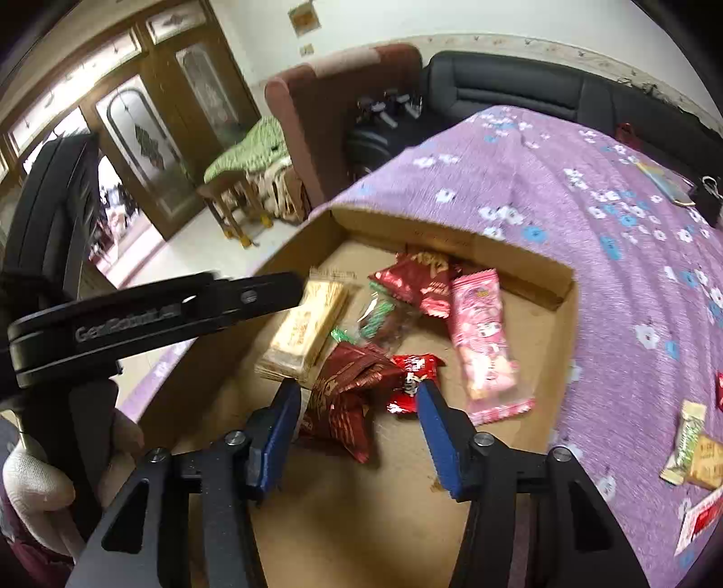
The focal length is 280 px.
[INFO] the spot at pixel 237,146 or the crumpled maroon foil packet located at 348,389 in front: crumpled maroon foil packet located at 348,389
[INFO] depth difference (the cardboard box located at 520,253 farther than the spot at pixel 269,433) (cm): 7.5
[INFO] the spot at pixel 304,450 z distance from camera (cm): 15.0
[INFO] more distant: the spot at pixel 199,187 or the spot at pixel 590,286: spot at pixel 199,187
